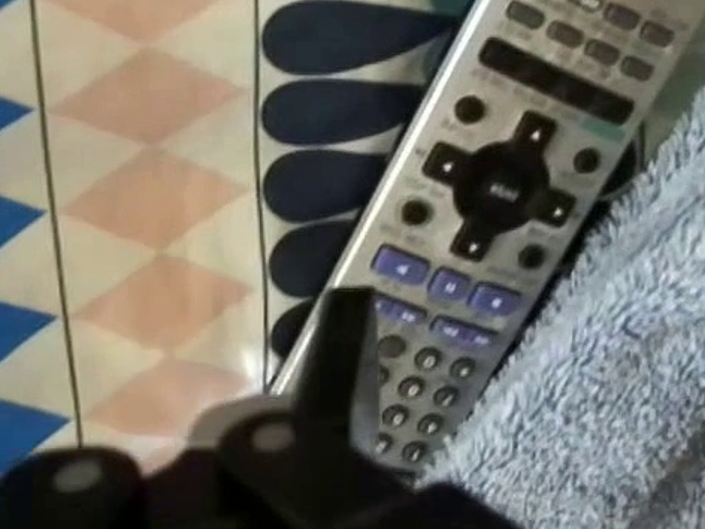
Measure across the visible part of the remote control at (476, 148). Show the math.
Physical span: about 4.9 cm
Edges: (414, 116), (589, 208)
Apparent span = sqrt((589 - 414)^2 + (208 - 116)^2) = 198 px
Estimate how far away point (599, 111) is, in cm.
25.8
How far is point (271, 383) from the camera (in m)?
0.27
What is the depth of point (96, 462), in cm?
10.8
